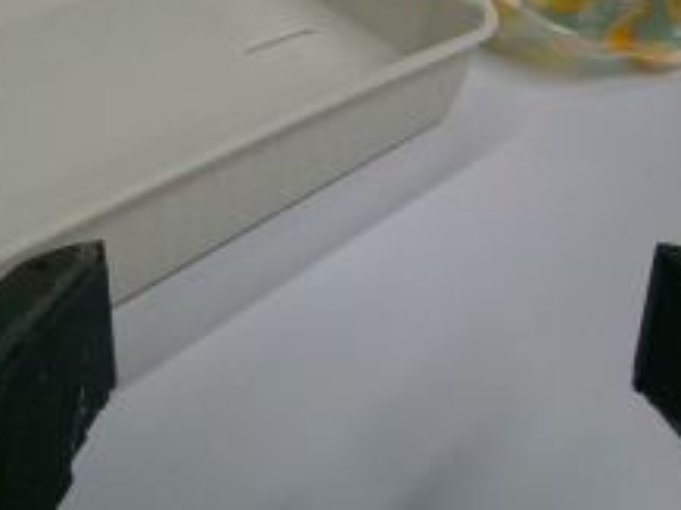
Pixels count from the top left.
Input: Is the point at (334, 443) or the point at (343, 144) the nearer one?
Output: the point at (334, 443)
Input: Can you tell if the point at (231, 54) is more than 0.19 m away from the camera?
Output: yes
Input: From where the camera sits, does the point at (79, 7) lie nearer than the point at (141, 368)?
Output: no
